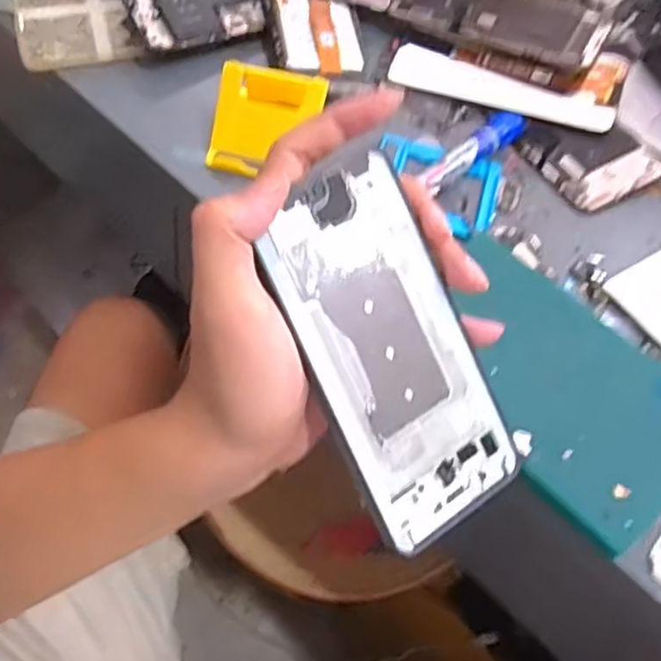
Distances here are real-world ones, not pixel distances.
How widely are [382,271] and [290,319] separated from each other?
0.05 meters

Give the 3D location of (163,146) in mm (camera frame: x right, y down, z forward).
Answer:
(-131, -143, 498)

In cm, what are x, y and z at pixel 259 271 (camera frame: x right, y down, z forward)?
(-3.0, -2.4, 26.5)

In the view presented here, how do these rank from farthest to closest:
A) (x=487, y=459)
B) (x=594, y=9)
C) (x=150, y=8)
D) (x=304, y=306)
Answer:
1. (x=594, y=9)
2. (x=150, y=8)
3. (x=487, y=459)
4. (x=304, y=306)

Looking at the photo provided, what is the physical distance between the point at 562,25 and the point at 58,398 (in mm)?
522

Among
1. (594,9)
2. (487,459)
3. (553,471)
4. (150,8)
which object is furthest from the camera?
(594,9)

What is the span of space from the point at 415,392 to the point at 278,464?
6.7 cm

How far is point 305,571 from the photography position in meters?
0.76

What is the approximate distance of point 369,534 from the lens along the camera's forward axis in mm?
760

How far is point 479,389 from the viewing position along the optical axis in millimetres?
323

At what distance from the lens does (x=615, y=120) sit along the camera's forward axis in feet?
1.70

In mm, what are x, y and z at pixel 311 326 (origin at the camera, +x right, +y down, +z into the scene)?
(-11, -2, 279)

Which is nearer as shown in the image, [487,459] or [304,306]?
[304,306]

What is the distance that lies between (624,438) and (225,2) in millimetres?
408

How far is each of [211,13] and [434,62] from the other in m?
0.17

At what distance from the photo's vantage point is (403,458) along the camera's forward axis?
11.86 inches

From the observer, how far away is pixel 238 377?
256mm

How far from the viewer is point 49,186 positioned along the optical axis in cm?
93.9

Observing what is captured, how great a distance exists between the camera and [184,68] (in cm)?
50.1

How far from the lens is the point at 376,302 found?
0.965 ft

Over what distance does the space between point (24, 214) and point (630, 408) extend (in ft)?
2.74

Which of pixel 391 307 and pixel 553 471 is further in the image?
pixel 553 471

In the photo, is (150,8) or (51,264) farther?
(51,264)
